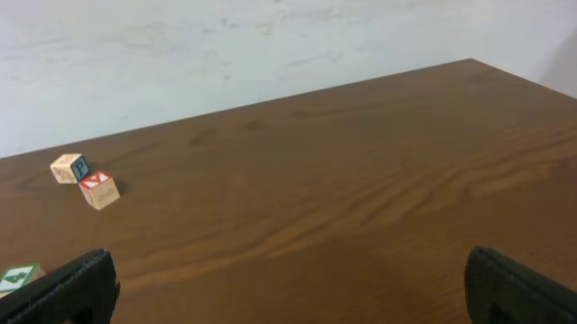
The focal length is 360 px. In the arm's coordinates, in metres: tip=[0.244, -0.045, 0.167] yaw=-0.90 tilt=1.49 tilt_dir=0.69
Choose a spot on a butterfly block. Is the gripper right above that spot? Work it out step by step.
Butterfly block: at (100, 189)
Where the gripper would land: below the picture
Gap right in the picture ≈ -0.242 m
Gap up in the picture ≈ 0.271 m
Picture right, in the arm's axes = (cos(yaw), sin(yaw)) = (cos(-0.90), sin(-0.90)) = (0.622, -0.783)
Picture up, in the arm's axes = (-sin(yaw), cos(yaw)) = (0.783, 0.622)
Move = gap right × picture right + gap up × picture up = -0.242 × (0.622, -0.783) + 0.271 × (0.783, 0.622) = (0.062, 0.358) m
Goal = tip + move = (0.244, -0.045) + (0.062, 0.358) = (0.306, 0.313) m
Length of the move = √(0.062² + 0.358²) = 0.363 m
Lined up (within 0.02 m)? 0.363 ≥ 0.02, so no
